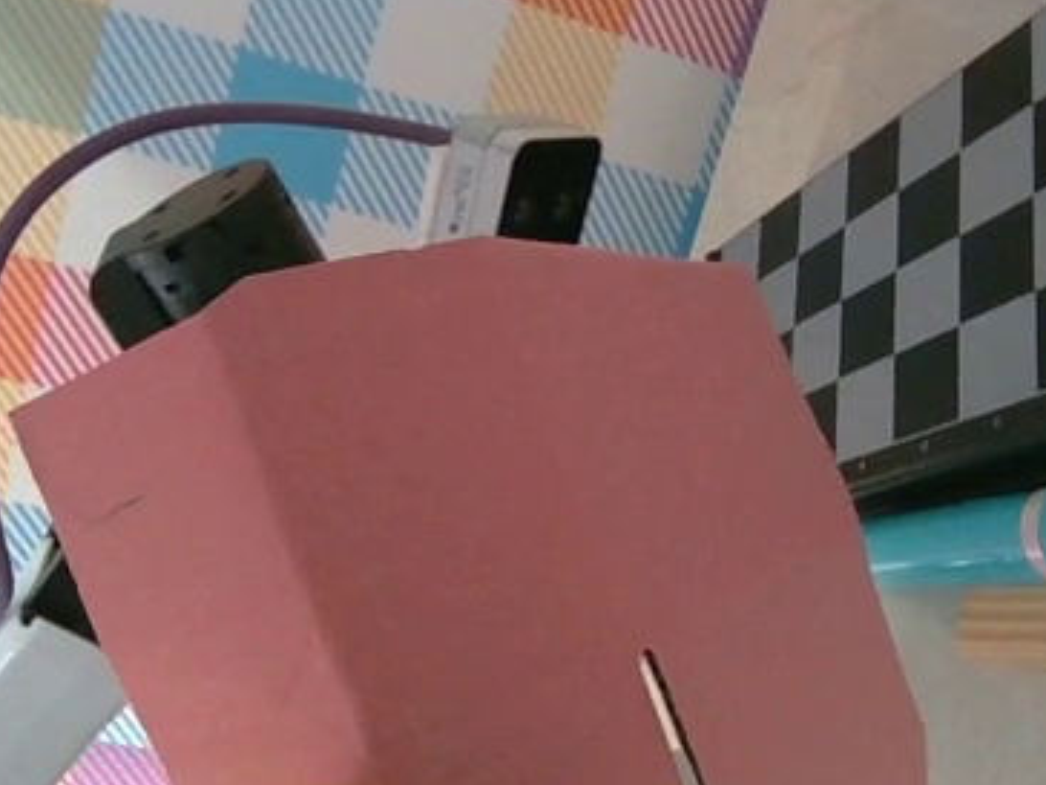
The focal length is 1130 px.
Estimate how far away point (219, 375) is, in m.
0.104
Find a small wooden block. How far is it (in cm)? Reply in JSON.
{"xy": [1033, 622], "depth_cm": 41.3}
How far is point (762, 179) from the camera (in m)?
0.731
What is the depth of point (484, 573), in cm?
12.4
